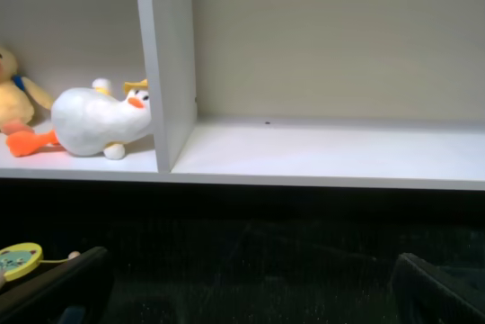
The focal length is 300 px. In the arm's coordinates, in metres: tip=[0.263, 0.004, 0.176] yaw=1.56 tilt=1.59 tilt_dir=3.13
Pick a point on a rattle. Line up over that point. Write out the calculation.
Rattle: at (8, 263)
Spot straight below the gripper: below the image
Gap right in the image: about -0.247 m
Gap up in the image: about 0.135 m
Image right, in the arm's axes = (cos(yaw), sin(yaw)) = (cos(1.56), sin(1.56)) = (0.011, 1.000)
Image up, in the arm's axes = (-sin(yaw), cos(yaw)) = (-1.000, 0.011)
Move = gap right * image right + gap up * image up = -0.247 * (0.011, 1.000) + 0.135 * (-1.000, 0.011) = (-0.138, -0.246) m
New position = tip + move = (0.263, 0.004) + (-0.138, -0.246) = (0.125, -0.242) m
Distance to move = sqrt((-0.138)^2 + (-0.246)^2) = 0.282 m
Lined up to begin with (within 0.02 m)? 0.282 >= 0.02, so no
